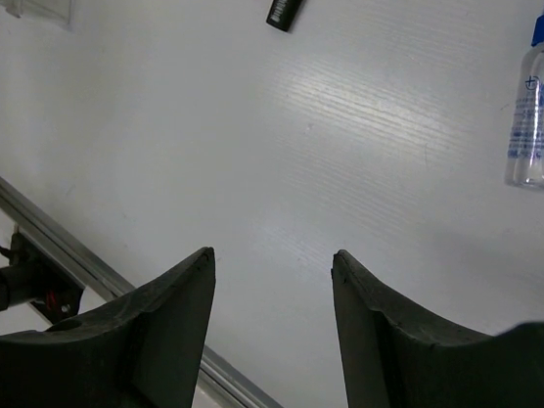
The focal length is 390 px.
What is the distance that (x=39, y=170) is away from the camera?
2.010ft

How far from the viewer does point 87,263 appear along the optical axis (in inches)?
22.33

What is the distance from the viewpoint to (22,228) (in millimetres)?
644

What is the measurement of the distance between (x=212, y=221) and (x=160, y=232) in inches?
3.41

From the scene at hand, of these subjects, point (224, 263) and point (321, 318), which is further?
point (224, 263)

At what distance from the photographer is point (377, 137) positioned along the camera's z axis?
31.2cm

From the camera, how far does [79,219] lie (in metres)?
0.566

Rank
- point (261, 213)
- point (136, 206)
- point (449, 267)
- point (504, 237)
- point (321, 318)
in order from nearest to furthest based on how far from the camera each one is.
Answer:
point (504, 237) < point (449, 267) < point (321, 318) < point (261, 213) < point (136, 206)

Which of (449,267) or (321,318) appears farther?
(321,318)

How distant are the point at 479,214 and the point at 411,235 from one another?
53 millimetres

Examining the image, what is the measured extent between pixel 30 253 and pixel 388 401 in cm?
70.4

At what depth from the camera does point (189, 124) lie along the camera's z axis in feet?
1.393

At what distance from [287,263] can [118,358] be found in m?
0.310

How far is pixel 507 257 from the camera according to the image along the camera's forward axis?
0.881 ft

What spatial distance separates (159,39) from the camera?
436mm

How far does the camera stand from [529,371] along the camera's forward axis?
0.032m

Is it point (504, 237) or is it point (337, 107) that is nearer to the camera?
point (504, 237)

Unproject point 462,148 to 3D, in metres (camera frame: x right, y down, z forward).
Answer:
(0.141, -0.041, 0.277)

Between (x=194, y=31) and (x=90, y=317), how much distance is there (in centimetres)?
38.6

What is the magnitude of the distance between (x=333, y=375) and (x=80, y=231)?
1.360 ft

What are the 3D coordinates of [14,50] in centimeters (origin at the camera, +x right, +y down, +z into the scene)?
(-40.5, -24.1, 61.6)

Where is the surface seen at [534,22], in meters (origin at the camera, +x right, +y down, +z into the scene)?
(0.174, -0.121, 0.246)

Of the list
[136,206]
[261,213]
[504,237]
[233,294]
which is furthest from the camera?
[136,206]
